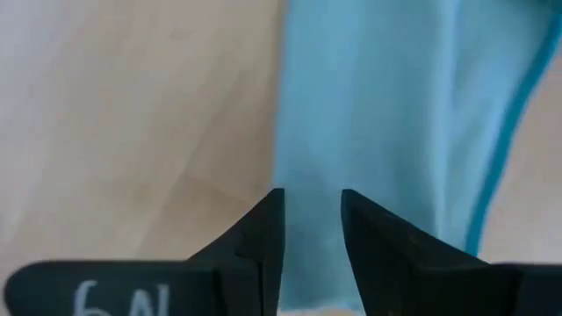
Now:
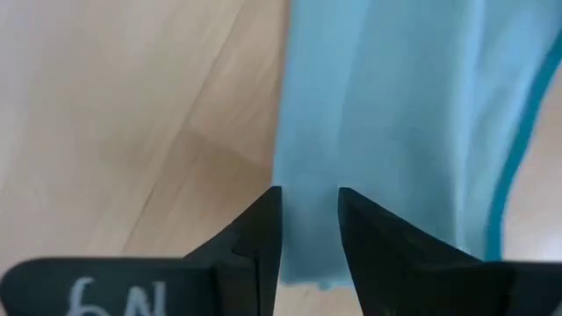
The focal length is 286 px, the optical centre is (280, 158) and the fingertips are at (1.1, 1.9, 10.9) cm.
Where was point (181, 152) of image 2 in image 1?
[180, 195]
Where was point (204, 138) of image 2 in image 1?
[201, 183]
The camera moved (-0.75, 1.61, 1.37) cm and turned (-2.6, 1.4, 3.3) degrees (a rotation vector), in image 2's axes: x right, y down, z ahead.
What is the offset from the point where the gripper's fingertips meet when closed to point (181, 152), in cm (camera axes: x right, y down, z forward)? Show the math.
Match in image 1: (180, 195)
Lens distortion: small
With the camera's turn undone = (180, 195) rotated by (2.6, -1.4, -3.3) degrees = (175, 188)
Shift in y = 188 - 152 = 36 px
Pixels from centre = 188 - 158 = 30 px
Depth = (focal length × move down - pixels from centre × move ahead) / shift = (286 × 1.61 - 30 × 1.37) / 36 = (460.46 - 41.1) / 36 = 419.36 / 36 = 11.6 cm
Right of the camera = (x - centre x) × depth / focal length = (181 - 280) × 11.6 / 286 = -4.0 cm
Down from the camera = (y - centre y) × depth / focal length = (152 - 158) × 11.6 / 286 = -0.2 cm
From the fingertips = (right, down, depth) - fingertips = (-4.0, -0.2, 11.6) - (1.1, 1.9, 10.9) = (-5.1, -2.1, 0.7) cm
Would closing now pinch that exact spot? no
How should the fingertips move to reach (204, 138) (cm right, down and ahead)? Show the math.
Match in image 1: (201, 183)
Lens distortion: small
With the camera's turn undone = (201, 183) rotated by (2.6, -1.4, -3.3) degrees = (195, 175)
Shift in y = 175 - 138 = 37 px
Pixels from centre = 175 - 158 = 17 px
Depth = (focal length × move down - pixels from centre × move ahead) / shift = (286 × 1.61 - 17 × 1.37) / 37 = (460.46 - 23.29) / 37 = 437.17 / 37 = 11.8 cm
Right of the camera = (x - centre x) × depth / focal length = (204 - 280) × 11.8 / 286 = -3.1 cm
Down from the camera = (y - centre y) × depth / focal length = (138 - 158) × 11.8 / 286 = -0.8 cm
From the fingertips = (right, down, depth) - fingertips = (-3.1, -0.8, 11.8) - (1.1, 1.9, 10.9) = (-4.2, -2.7, 0.9) cm
Would closing now pinch that exact spot? no
